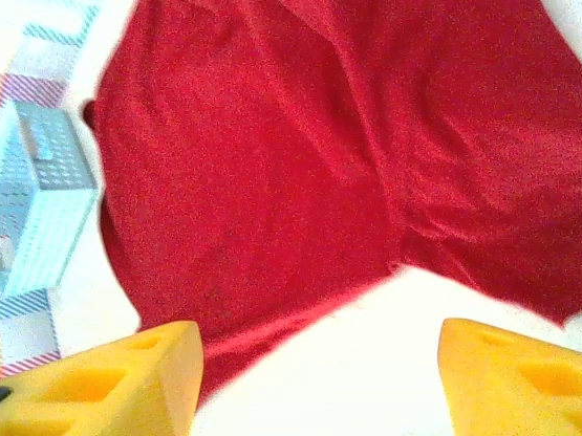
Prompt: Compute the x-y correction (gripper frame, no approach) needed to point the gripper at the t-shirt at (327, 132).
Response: Shift 0.4 in right and 1.2 in down.

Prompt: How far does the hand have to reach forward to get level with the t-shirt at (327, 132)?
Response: Around 9.3 in to go.

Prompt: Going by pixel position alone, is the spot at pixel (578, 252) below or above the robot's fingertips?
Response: In the picture, the spot at pixel (578, 252) is above the robot's fingertips.

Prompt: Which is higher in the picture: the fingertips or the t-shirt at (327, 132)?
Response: In the picture, the t-shirt at (327, 132) appears higher than the fingertips.

